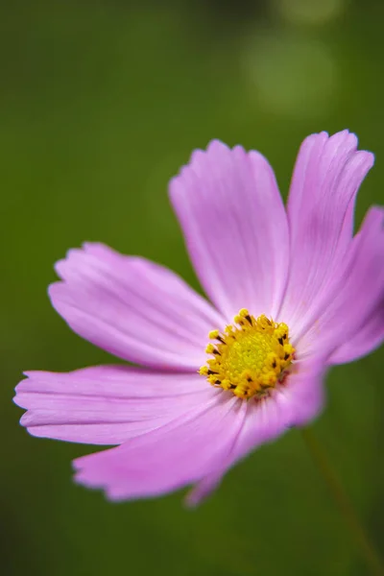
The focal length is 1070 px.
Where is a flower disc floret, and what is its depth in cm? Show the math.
Pixel: (249, 356)
Edge pixels: (208, 380), (288, 331)
Size in pixels = √((288 − 208)² + (380 − 331)²) = 94 px
Physical size ≈ 1.4 cm
Distance from the camera = focal length × physical size ÷ size in pixels = 1070 × 1.4 ÷ 94 = 15.9 cm
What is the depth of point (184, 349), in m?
0.171
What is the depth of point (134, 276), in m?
0.170
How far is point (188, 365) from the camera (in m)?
0.167
